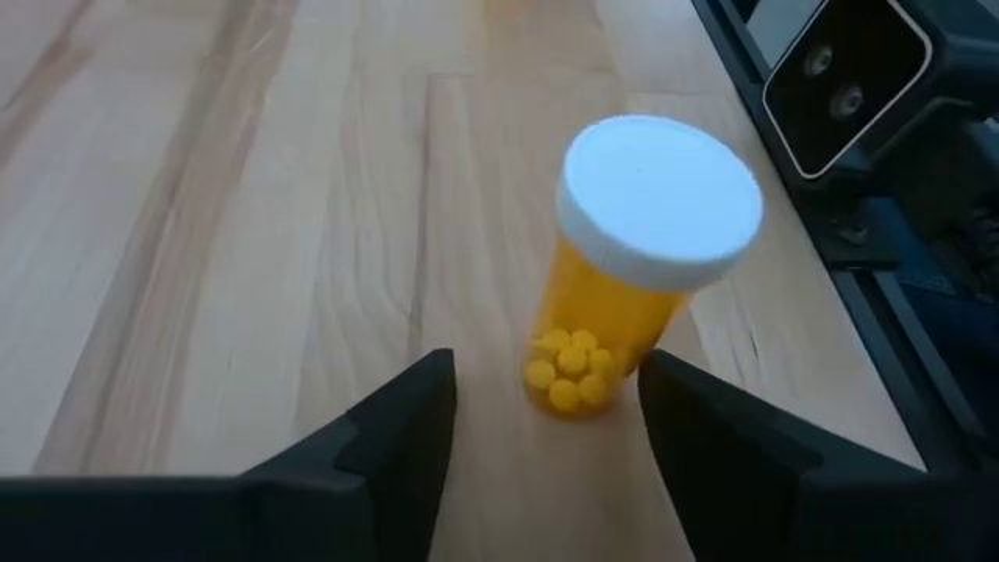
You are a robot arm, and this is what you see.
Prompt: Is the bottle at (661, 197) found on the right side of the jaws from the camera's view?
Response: Yes.

